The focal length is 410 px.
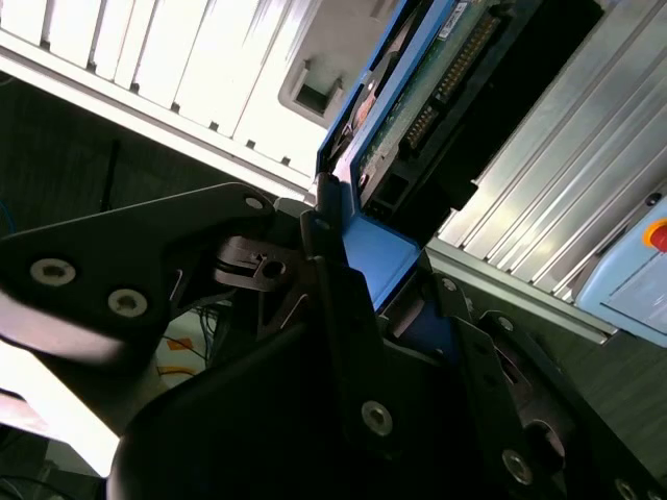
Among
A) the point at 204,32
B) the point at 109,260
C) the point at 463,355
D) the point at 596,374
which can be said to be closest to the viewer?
the point at 109,260

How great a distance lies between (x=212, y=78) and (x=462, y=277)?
1.219ft

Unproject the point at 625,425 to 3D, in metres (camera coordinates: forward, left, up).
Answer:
(2.147, -1.542, -0.936)

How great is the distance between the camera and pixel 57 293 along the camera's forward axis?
64mm

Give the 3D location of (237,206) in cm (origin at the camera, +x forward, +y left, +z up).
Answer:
(10.6, 2.5, 1.1)

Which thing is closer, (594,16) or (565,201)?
(594,16)

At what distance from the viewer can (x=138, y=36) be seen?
368mm

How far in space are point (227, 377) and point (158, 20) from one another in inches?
15.53

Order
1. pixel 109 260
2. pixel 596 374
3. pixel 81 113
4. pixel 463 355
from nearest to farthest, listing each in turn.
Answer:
pixel 109 260, pixel 463 355, pixel 81 113, pixel 596 374

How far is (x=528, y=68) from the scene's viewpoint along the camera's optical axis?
103 mm

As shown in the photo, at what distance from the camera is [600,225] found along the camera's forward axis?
1.641 ft

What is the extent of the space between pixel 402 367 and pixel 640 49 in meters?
0.470

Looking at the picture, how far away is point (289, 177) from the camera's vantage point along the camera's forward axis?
17.65 inches

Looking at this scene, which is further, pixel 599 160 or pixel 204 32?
pixel 599 160

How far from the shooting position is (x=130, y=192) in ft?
4.312

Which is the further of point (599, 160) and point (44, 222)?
point (44, 222)

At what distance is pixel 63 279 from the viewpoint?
6.6 centimetres

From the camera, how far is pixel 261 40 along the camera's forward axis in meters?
0.375

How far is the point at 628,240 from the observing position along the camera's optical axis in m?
0.462

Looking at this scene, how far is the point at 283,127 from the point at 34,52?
232 millimetres

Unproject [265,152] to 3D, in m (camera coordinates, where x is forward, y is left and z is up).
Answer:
(0.431, 0.071, 0.100)

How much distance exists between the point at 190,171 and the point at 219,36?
981mm
